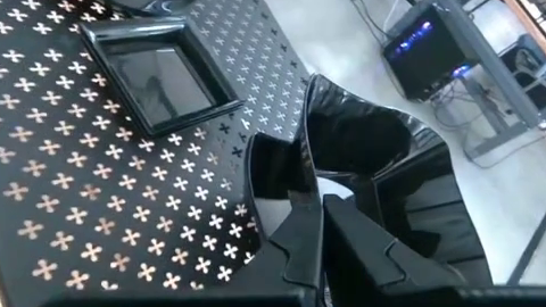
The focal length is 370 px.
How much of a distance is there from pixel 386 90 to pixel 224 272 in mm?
2411

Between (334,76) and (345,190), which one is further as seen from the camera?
(334,76)

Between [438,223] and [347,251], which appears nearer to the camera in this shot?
[347,251]

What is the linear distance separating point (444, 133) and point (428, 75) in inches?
16.65

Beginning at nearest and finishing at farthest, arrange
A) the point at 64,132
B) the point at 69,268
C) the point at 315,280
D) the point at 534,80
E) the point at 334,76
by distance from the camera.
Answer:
1. the point at 315,280
2. the point at 69,268
3. the point at 64,132
4. the point at 334,76
5. the point at 534,80

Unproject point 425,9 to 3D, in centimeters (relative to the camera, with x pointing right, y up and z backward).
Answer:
(102.9, 96.8, -241.4)

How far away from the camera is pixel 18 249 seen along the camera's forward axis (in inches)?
5.31

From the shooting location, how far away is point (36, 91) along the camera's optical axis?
0.166 meters

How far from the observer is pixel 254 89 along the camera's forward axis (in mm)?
249

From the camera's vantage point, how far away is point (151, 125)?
0.588 ft

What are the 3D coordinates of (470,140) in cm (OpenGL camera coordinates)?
(143.9, 9.5, -262.6)

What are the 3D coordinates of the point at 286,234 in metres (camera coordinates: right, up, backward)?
(0.003, -0.017, -0.078)

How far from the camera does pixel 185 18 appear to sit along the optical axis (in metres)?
0.214

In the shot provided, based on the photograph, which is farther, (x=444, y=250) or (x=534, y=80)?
(x=534, y=80)

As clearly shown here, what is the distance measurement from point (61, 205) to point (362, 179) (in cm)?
13.1

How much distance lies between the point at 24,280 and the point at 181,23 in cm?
14.6

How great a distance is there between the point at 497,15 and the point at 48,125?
12.067 ft

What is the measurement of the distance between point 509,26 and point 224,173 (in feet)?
12.328

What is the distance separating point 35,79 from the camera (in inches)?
6.61

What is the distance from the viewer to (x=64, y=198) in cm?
15.1

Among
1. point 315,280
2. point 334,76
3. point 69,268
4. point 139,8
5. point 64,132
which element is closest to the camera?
point 315,280

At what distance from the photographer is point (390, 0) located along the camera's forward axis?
10.605 feet

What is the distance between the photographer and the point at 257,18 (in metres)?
0.289
